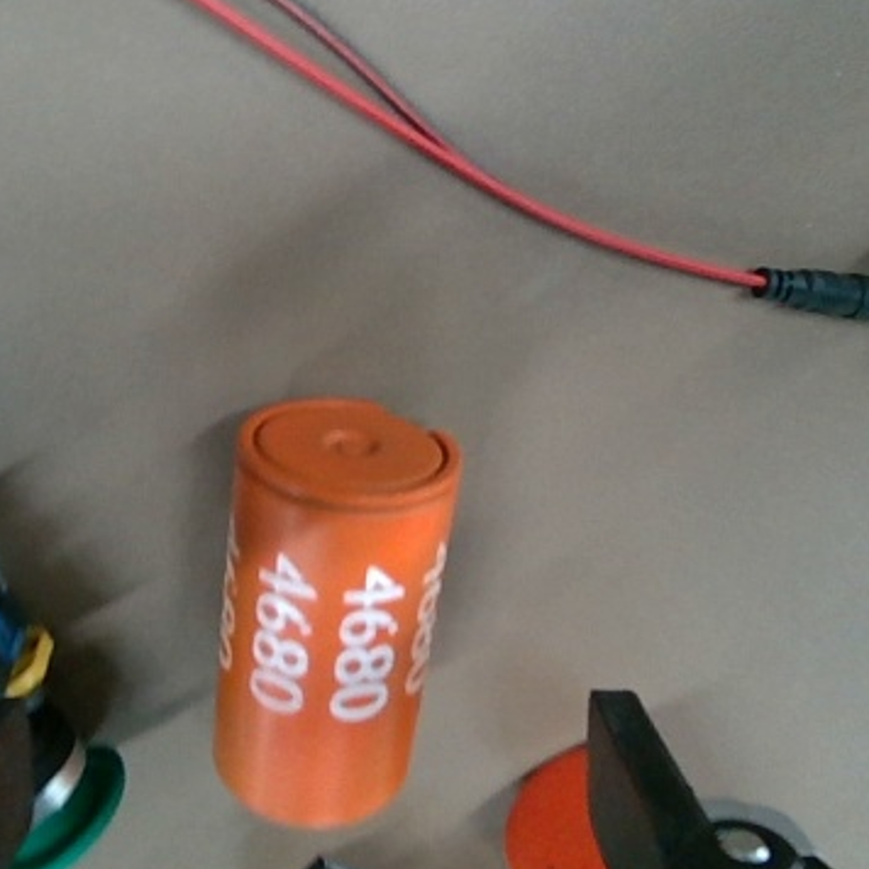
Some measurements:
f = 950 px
Question: How much jaw opening does the orange cylinder at x=333, y=616 require?
A: 2.9 centimeters
B: 4.1 centimeters
C: 1.4 centimeters
D: 2.0 centimeters
Answer: B

Question: what depth is the orange cylinder at x=333, y=616 at
A: 17.6 centimeters
B: 9.8 centimeters
Answer: A

Question: Check the length of the orange cylinder at x=333, y=616.
A: 16.7 centimeters
B: 8.8 centimeters
Answer: B

